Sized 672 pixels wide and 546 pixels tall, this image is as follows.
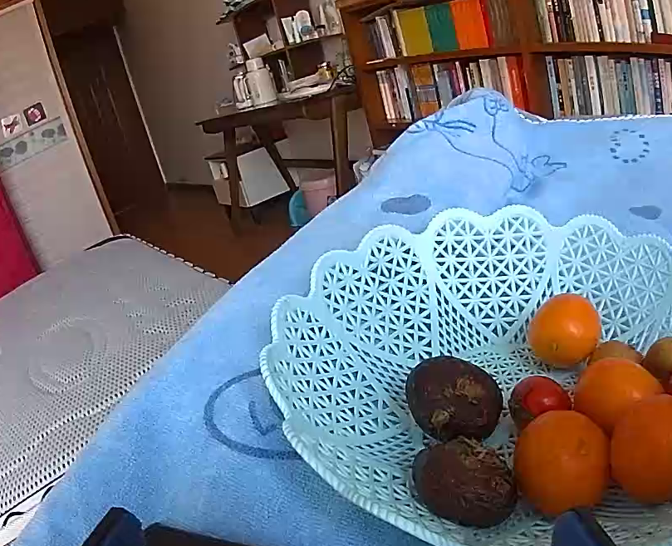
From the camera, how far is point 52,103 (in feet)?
9.986

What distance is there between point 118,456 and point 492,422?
160mm

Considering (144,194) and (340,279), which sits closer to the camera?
(340,279)

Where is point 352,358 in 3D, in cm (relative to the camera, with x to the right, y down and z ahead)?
(0.8, 4.0, 23.8)

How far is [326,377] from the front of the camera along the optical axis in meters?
0.220

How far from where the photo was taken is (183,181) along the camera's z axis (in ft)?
16.052

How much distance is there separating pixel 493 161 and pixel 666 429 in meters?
0.304

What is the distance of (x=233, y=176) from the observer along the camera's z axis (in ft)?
10.158

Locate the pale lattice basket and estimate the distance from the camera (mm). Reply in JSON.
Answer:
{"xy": [416, 325], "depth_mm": 267}

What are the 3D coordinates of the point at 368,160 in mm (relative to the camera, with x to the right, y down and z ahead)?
(136, -486, 2165)

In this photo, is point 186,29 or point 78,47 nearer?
point 186,29

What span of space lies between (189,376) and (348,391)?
0.075 m

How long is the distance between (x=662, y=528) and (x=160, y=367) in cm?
22.4

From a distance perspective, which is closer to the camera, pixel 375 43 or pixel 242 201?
pixel 375 43

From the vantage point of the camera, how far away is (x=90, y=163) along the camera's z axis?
10.750ft

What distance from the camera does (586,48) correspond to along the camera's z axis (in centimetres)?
125.1

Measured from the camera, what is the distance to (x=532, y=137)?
1.804 ft

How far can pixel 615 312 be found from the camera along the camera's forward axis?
0.800 feet
